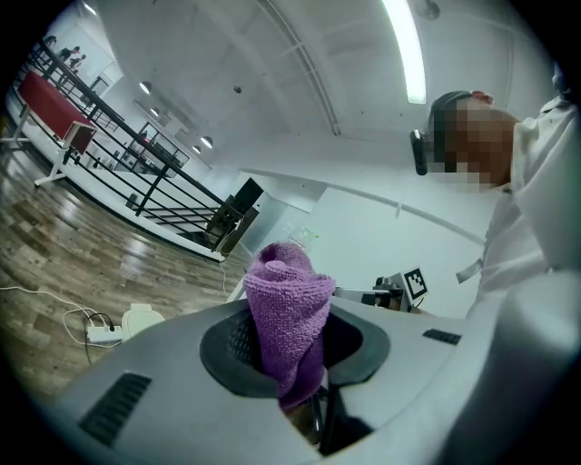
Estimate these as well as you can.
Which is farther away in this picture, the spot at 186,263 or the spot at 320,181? The spot at 320,181
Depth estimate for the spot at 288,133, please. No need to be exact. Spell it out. Three hundred thirty-nine centimetres
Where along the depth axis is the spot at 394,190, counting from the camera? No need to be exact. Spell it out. One hundred forty-four centimetres
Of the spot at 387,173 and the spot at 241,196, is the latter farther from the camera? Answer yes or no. Yes
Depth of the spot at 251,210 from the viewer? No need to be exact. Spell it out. Two hundred sixty-eight centimetres
